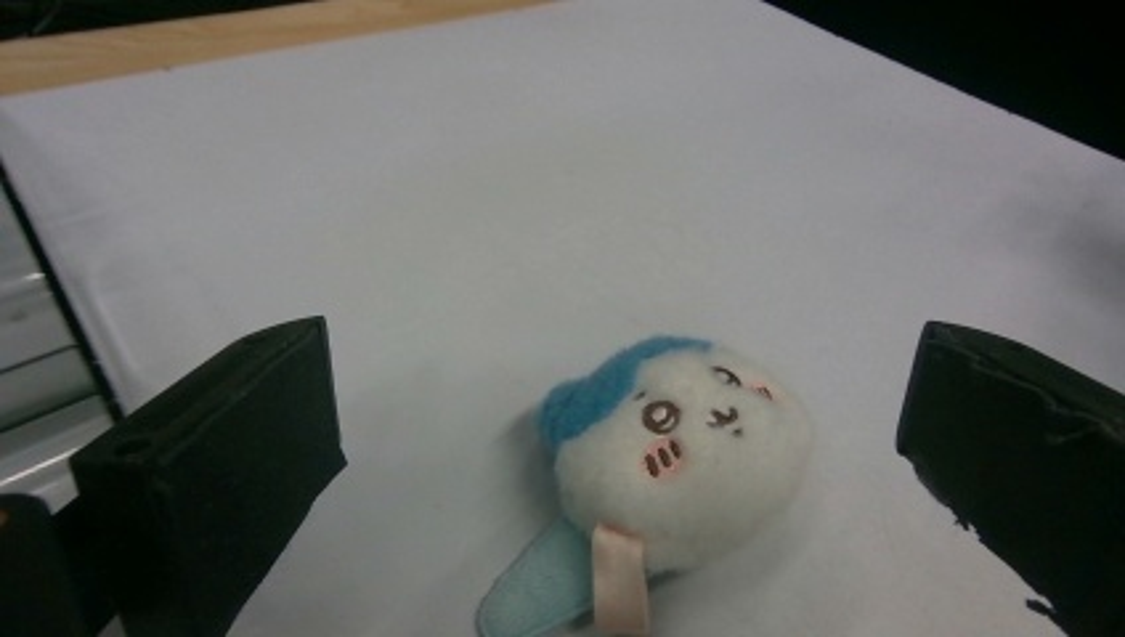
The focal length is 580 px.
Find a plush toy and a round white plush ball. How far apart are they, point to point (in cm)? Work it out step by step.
Plush toy: at (677, 431), depth: about 12.2 cm
Round white plush ball: at (704, 404), depth: about 12.6 cm
Gap across the image: about 0.8 cm
Depth gap = 12.6 - 12.2 = 0.4 cm
Straight-line distance = sqrt(gap across the image^2 + depth gap^2) = sqrt(0.8^2 + 0.4^2) = 0.9 cm
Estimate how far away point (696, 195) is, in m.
0.247
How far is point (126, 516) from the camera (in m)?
0.055
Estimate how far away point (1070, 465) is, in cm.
6.2
